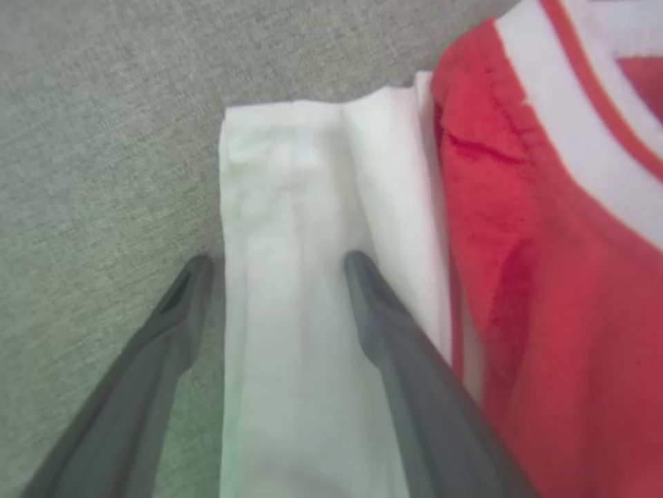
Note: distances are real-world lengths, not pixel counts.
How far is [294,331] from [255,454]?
0.04 metres

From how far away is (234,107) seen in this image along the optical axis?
9.7cm

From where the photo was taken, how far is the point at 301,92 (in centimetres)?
10.1

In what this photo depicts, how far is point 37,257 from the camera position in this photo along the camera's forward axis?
89 millimetres

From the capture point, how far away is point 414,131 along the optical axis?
0.10 metres

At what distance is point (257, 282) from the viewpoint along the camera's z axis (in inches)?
3.89

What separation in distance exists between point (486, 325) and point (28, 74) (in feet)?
0.50

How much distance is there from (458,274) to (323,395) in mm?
53

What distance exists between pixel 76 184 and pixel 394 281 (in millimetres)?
96

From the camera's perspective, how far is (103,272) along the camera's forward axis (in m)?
0.09

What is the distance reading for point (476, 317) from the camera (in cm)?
10.0

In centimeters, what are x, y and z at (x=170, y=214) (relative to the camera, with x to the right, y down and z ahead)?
(-4.7, -1.0, 9.5)

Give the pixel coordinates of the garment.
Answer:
(548,311)

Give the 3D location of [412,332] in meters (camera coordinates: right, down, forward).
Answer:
(0.017, 0.018, 0.077)

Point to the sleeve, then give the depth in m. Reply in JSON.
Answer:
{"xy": [284, 173], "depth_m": 0.099}

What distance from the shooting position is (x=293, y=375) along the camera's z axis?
10.0cm
